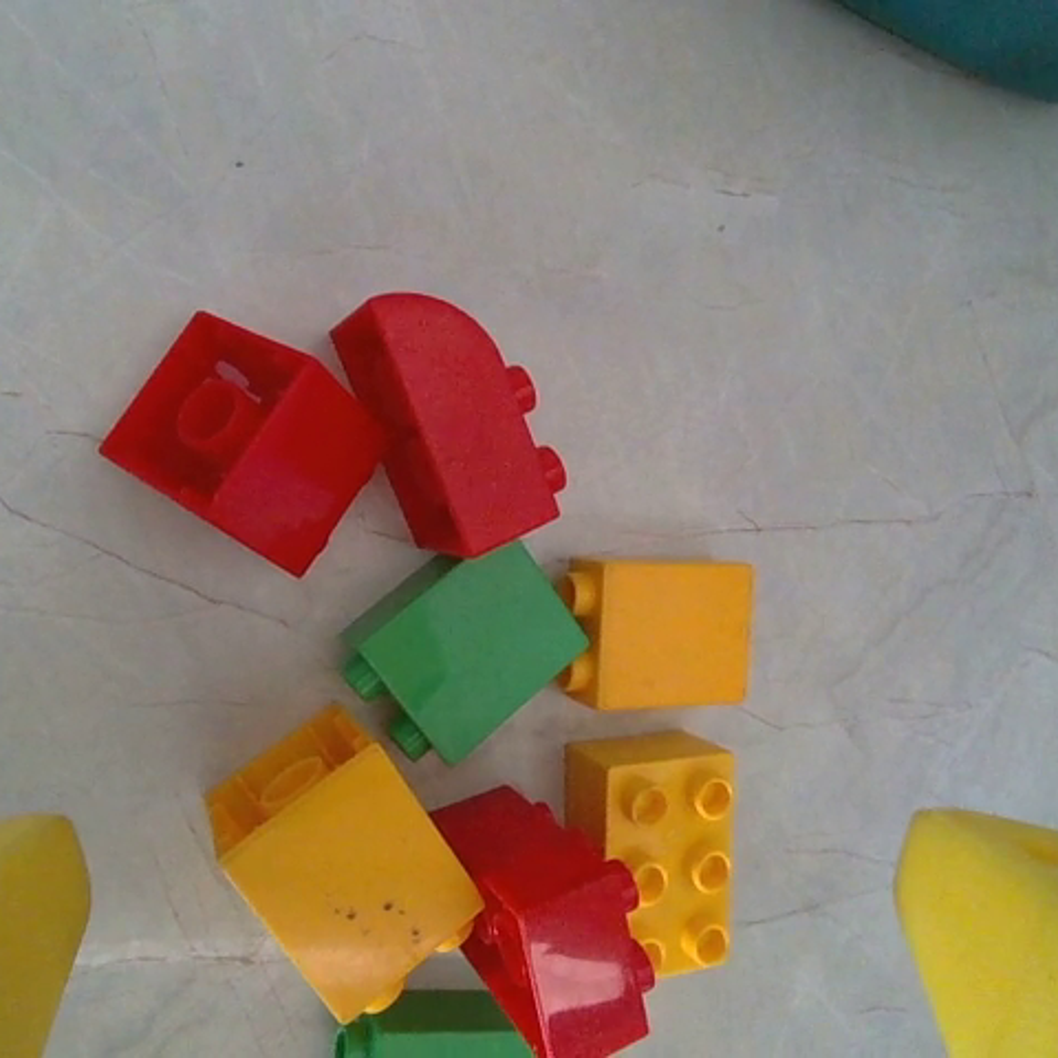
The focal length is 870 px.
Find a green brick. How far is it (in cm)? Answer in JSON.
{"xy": [468, 638], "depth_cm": 16.7}
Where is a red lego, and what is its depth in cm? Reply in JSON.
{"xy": [243, 430], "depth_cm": 14.5}
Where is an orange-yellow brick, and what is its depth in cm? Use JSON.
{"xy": [651, 799], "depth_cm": 17.9}
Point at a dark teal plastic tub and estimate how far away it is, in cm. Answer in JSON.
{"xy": [1048, 49], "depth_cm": 20.1}
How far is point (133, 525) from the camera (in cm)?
15.9
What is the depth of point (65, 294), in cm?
15.3
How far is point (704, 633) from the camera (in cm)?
18.7
